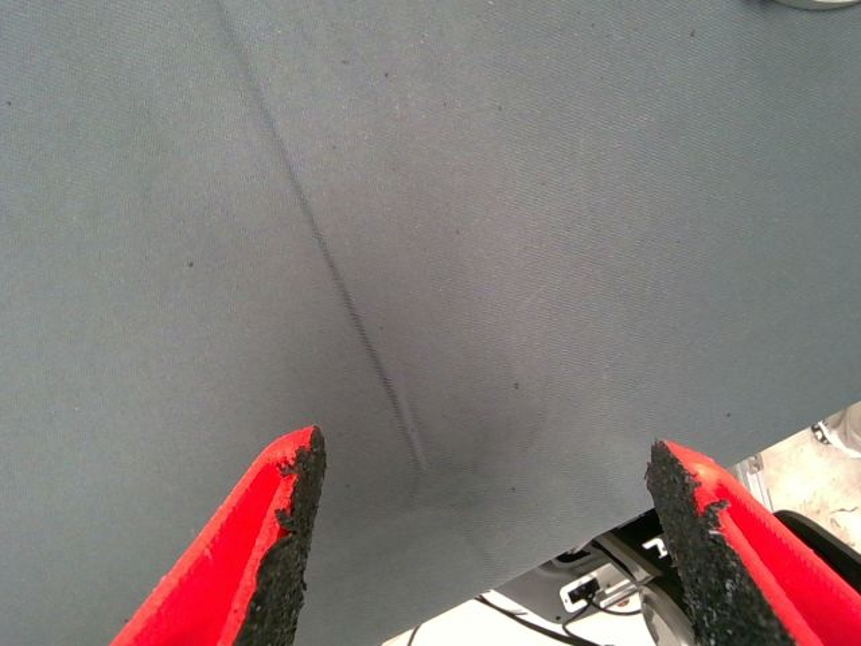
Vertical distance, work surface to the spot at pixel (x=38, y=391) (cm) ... 0
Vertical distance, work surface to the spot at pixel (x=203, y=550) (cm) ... 13
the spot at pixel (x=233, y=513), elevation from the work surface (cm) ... 12
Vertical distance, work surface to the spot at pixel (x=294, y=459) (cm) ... 11
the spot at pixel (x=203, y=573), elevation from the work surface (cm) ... 13
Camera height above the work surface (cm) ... 20
